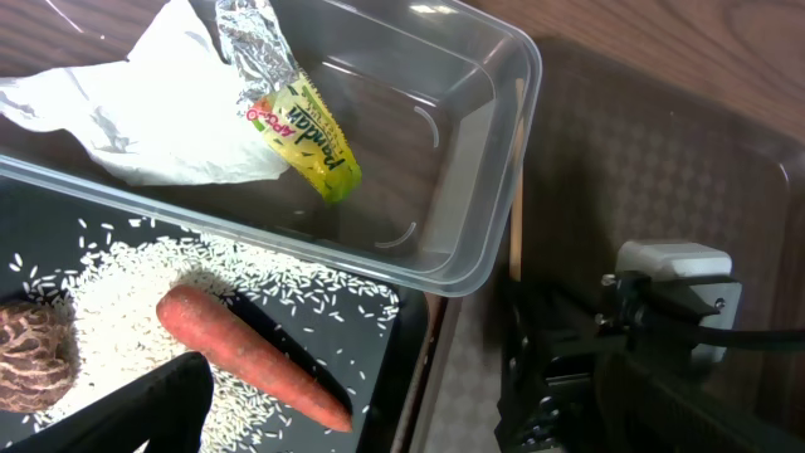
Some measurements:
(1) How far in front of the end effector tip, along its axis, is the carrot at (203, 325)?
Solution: 10.3 cm
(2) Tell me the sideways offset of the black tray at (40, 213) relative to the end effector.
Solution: left: 20.7 cm
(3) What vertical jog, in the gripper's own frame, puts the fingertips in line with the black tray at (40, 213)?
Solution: down: 2.2 cm
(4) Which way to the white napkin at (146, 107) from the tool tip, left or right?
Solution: left
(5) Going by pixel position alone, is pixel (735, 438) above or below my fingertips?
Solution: below
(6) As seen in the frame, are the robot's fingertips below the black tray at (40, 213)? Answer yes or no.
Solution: yes
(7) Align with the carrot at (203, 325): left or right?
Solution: left
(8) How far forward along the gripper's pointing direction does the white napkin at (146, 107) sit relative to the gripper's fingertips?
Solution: 16.7 cm
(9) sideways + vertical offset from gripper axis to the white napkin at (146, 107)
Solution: left: 14.8 cm, up: 3.2 cm
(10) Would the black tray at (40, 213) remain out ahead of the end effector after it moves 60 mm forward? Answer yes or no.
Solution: yes
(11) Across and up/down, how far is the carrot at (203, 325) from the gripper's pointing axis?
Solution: left: 10.9 cm, down: 7.2 cm
